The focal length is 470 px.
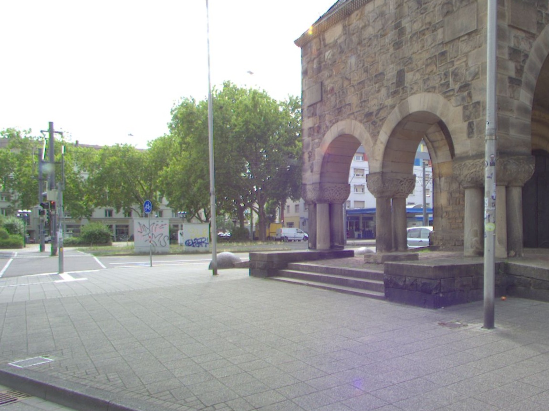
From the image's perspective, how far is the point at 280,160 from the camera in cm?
5678

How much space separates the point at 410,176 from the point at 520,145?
3.23 meters

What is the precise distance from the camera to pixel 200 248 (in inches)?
1229

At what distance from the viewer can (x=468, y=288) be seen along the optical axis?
723 cm

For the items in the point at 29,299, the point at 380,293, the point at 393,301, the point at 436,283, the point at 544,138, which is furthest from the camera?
the point at 544,138

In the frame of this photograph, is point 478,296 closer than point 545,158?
Yes

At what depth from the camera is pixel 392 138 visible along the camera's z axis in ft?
34.8

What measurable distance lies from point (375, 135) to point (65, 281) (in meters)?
10.3

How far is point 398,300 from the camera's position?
764cm

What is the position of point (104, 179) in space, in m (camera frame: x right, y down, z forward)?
(-27.56, -4.00, 81.78)

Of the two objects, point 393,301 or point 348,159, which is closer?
point 393,301

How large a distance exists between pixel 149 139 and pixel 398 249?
75849 millimetres

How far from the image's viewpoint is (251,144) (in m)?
68.2

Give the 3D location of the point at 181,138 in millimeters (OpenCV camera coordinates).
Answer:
(-13750, -9592, 73999)

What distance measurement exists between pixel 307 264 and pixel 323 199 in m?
2.14

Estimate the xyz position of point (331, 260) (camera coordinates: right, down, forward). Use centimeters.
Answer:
(158, 146, 1278)

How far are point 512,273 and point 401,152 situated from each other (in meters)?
4.21

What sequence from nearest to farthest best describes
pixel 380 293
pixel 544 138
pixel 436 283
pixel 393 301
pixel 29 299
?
1. pixel 436 283
2. pixel 393 301
3. pixel 380 293
4. pixel 29 299
5. pixel 544 138

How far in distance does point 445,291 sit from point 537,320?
1428mm

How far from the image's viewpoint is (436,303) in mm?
6910

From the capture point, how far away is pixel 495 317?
5.60 metres

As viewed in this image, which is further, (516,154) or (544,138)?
(544,138)

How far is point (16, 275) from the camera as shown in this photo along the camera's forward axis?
18548 millimetres
